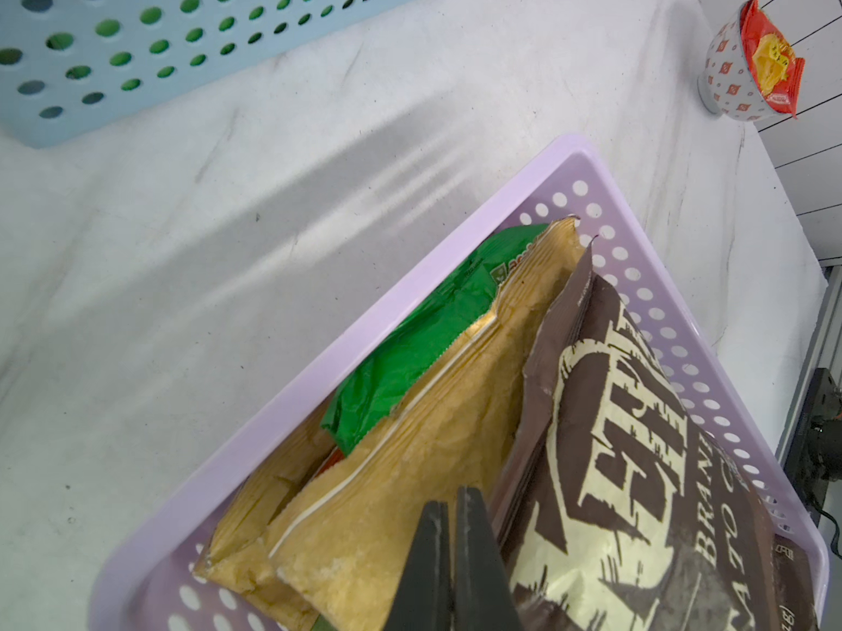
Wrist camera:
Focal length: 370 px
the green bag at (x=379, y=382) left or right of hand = left
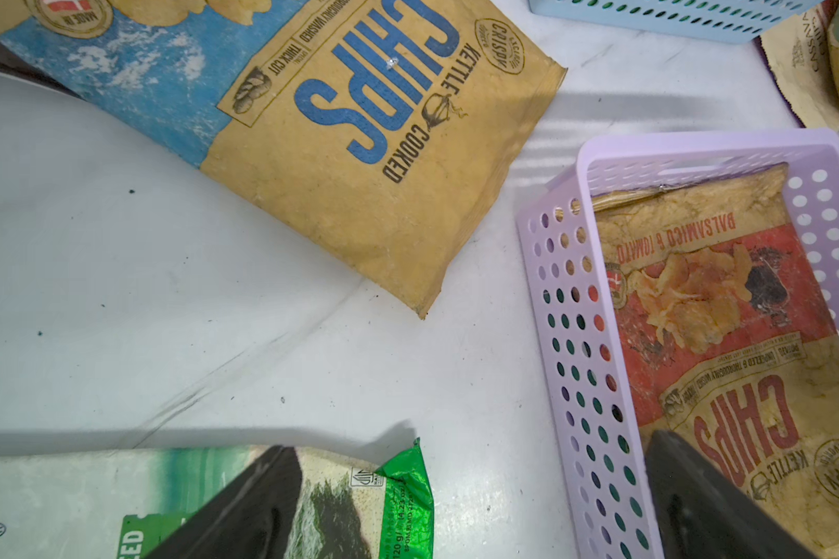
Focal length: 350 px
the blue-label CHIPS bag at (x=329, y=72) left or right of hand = left
